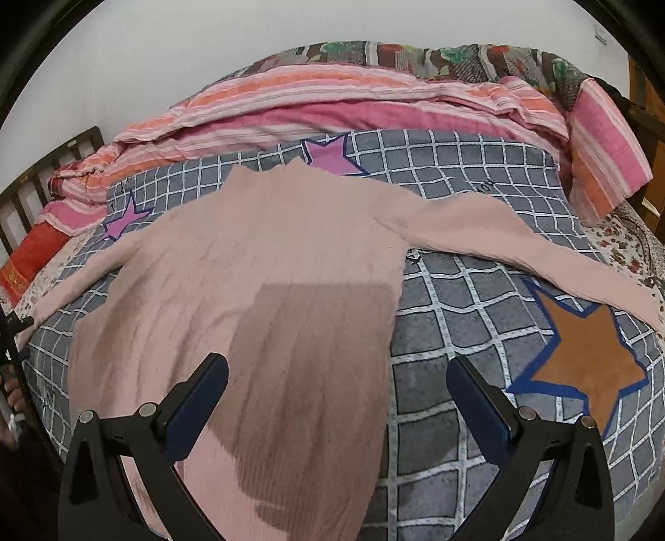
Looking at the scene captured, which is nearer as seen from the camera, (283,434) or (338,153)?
(283,434)

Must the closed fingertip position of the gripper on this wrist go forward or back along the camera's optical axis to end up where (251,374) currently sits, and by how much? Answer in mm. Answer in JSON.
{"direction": "forward", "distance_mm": 23}

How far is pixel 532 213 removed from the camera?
0.920ft

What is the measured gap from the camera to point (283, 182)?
36.7 cm

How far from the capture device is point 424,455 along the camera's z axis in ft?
0.378

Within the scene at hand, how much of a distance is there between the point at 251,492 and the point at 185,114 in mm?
615

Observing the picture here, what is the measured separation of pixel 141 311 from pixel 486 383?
276 millimetres

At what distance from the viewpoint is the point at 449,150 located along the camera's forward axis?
345mm

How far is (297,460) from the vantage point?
119mm

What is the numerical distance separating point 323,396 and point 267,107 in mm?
461

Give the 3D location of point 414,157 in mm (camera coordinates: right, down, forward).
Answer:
(123, -201, 360)

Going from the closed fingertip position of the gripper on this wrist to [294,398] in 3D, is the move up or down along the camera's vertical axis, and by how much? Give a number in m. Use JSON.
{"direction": "down", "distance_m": 0.032}

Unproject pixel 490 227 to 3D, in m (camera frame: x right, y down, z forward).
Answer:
(0.163, -0.060, 0.234)

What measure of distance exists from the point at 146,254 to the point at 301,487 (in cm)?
33.4

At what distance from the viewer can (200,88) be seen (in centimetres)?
51.5

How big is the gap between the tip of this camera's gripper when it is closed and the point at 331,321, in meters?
0.051

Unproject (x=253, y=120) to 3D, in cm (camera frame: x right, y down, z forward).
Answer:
(-15.6, -30.4, 38.7)

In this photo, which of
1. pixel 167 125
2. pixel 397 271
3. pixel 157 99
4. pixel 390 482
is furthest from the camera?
pixel 157 99

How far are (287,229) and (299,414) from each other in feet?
0.679

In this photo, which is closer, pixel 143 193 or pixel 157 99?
pixel 143 193

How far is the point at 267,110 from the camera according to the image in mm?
379

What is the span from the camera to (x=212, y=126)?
39.8 centimetres

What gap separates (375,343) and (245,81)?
554mm

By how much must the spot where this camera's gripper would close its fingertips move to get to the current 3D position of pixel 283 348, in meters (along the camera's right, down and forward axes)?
(-0.037, 0.006, 0.036)

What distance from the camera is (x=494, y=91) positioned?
325 millimetres

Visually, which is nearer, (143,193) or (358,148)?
(358,148)

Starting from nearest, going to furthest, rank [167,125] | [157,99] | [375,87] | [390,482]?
1. [390,482]
2. [375,87]
3. [167,125]
4. [157,99]
